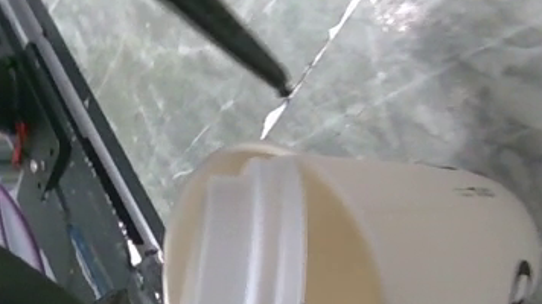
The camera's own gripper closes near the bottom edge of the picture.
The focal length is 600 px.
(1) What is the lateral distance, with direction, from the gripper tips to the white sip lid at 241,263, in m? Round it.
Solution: 0.01 m to the right
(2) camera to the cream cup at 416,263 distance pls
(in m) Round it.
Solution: 0.15 m
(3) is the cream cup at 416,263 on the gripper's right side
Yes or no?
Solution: yes
